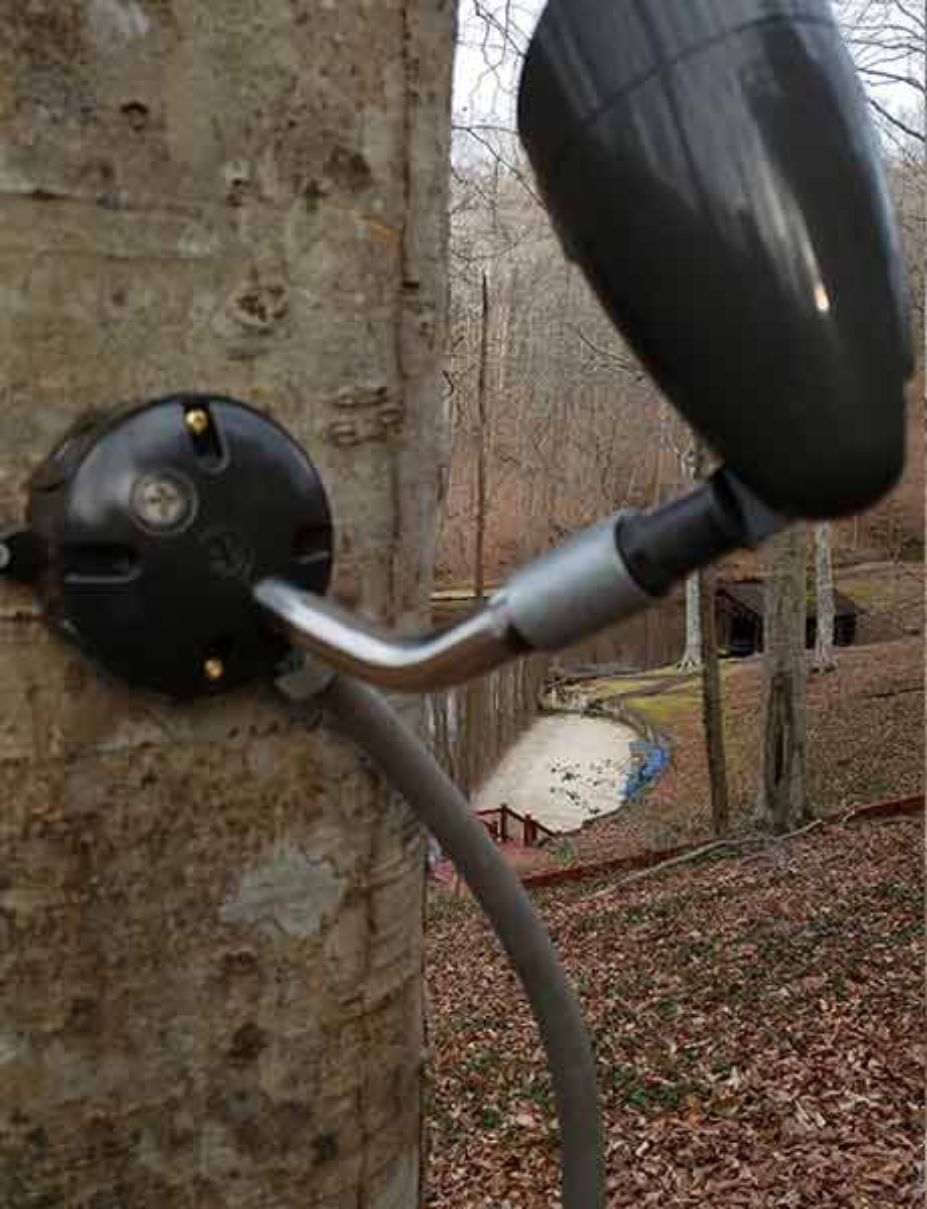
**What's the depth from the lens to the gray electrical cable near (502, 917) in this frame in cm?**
64.2 centimetres

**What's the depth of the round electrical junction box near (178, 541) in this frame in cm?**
62.3 centimetres

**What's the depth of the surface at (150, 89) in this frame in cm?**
62.2 centimetres

